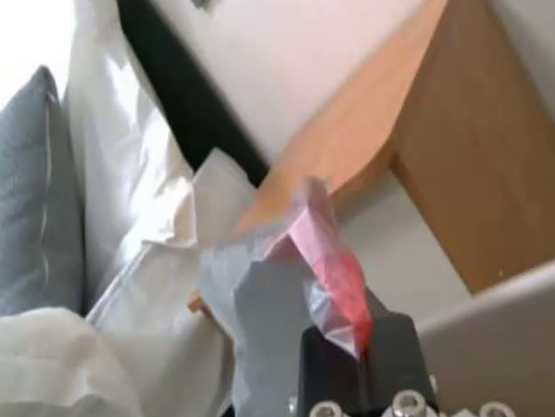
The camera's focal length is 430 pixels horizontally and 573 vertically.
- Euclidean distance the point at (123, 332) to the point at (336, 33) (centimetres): 45.9
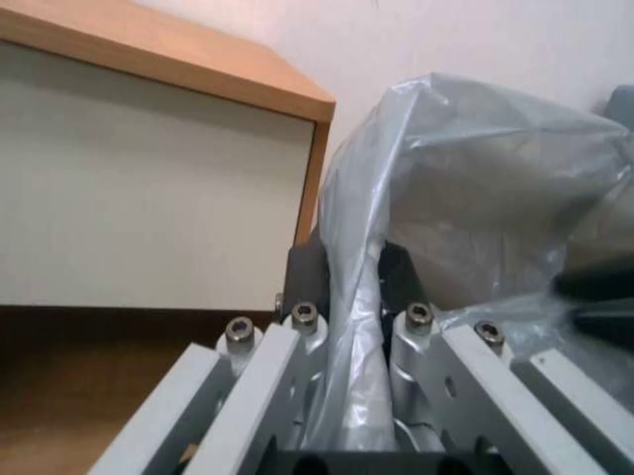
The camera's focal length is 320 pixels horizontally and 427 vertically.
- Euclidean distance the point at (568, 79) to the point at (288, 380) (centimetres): 90.5
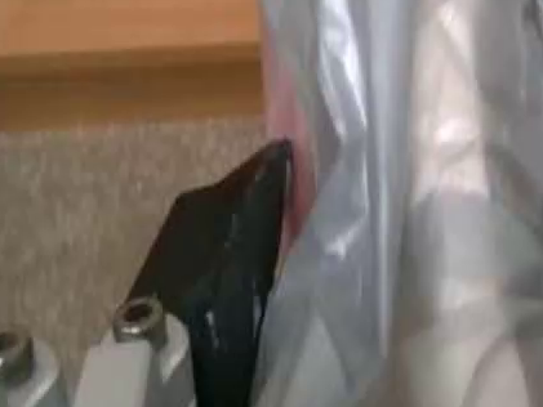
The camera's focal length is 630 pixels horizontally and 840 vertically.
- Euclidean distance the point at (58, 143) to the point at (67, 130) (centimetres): 0.9
